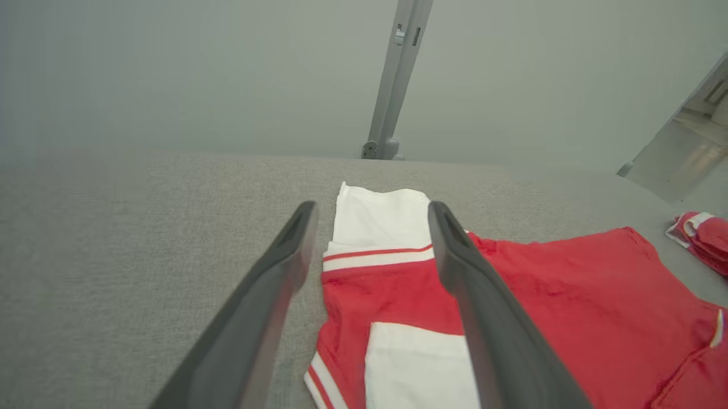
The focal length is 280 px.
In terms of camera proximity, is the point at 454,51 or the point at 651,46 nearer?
the point at 454,51

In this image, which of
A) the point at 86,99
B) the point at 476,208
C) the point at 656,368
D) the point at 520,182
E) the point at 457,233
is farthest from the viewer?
the point at 86,99

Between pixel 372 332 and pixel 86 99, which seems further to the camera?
pixel 86 99

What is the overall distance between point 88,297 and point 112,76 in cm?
49.9

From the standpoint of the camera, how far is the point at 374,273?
0.759 ft

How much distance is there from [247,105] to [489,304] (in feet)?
2.028

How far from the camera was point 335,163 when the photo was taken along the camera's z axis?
1.277ft

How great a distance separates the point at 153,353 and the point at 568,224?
0.453 meters

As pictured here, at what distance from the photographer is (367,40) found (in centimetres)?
54.3

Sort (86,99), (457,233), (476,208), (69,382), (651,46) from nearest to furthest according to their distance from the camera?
1. (457,233)
2. (69,382)
3. (476,208)
4. (86,99)
5. (651,46)

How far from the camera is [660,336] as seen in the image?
23.6cm

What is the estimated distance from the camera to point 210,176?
0.309 metres

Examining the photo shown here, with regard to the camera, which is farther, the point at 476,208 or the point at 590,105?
the point at 590,105

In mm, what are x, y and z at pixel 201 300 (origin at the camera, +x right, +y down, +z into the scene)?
(-117, 77, 198)

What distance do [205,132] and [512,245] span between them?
61.7 centimetres

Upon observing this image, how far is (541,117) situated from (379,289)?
0.805 metres

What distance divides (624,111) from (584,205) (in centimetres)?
68.6

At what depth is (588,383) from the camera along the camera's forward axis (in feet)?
0.643

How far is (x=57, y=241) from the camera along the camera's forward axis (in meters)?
0.214

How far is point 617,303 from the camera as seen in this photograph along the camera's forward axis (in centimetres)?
26.0

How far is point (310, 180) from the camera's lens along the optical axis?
335 mm

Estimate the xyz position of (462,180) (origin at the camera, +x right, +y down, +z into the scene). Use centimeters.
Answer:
(14.5, -2.2, 40.4)

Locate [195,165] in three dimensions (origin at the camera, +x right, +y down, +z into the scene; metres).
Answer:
(-0.199, -0.036, 0.327)
